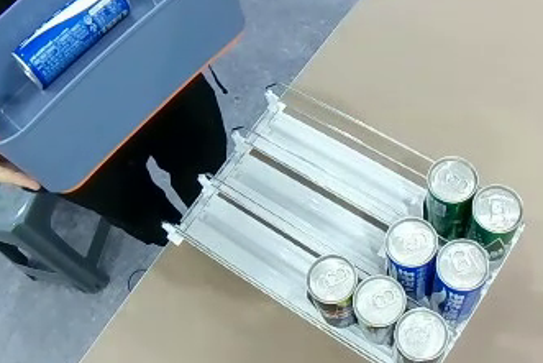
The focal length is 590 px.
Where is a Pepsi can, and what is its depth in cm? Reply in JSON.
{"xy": [461, 270], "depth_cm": 53.8}
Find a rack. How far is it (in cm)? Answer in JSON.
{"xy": [315, 184], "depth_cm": 75.4}
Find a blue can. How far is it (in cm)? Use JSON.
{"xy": [100, 7], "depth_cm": 56.9}
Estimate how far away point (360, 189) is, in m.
0.735
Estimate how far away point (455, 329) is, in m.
0.651
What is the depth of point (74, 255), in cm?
162.9
